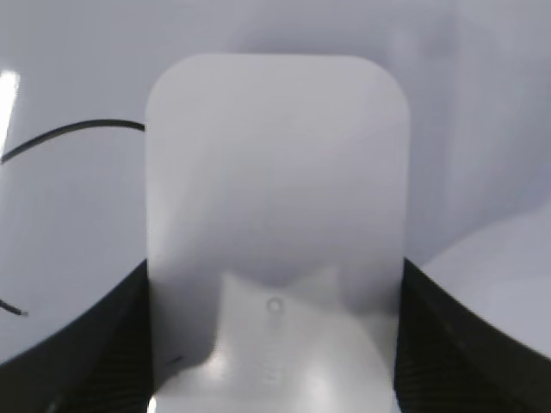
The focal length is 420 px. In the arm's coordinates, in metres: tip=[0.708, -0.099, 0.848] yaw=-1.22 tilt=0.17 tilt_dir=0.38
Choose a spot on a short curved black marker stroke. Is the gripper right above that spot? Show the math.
Short curved black marker stroke: at (9, 307)
Going straight down, the gripper lands at: (273, 279)
Gap right in the picture ≈ -0.094 m
Gap up in the picture ≈ -0.023 m
Picture right, in the arm's axes = (cos(yaw), sin(yaw)) = (cos(-1.22), sin(-1.22)) = (0.344, -0.939)
Picture up, in the arm's axes = (-sin(yaw), cos(yaw)) = (0.939, 0.344)
Move = gap right · picture right + gap up · picture up = -0.094 · (0.344, -0.939) + (-0.023) · (0.939, 0.344) = (-0.054, 0.080) m
Goal = tip + move = (0.708, -0.099) + (-0.054, 0.080) = (0.654, -0.019) m
Distance to move = √((-0.054)² + 0.080²) = 0.097 m
Lined up (within 0.02 m)? 0.097 ≥ 0.02, so no
